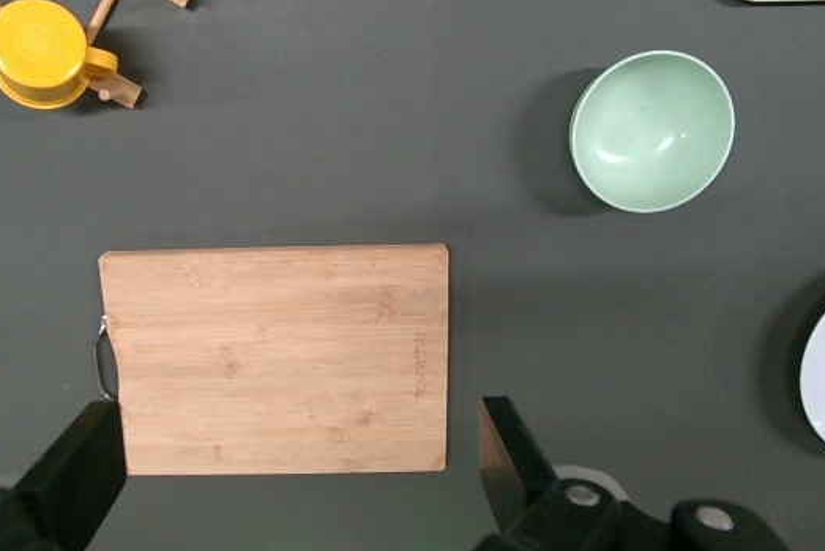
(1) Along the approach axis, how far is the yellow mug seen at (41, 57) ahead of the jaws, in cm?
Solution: 29.5
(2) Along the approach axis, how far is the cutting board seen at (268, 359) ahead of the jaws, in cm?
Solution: 42.3
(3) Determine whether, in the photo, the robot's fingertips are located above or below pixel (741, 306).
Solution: below
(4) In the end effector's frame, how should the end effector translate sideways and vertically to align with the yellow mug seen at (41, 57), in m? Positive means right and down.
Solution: (-0.211, -0.147)
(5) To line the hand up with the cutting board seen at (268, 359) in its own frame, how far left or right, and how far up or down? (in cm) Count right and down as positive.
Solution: (-6.2, 12.3)
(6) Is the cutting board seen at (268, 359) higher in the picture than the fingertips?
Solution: yes
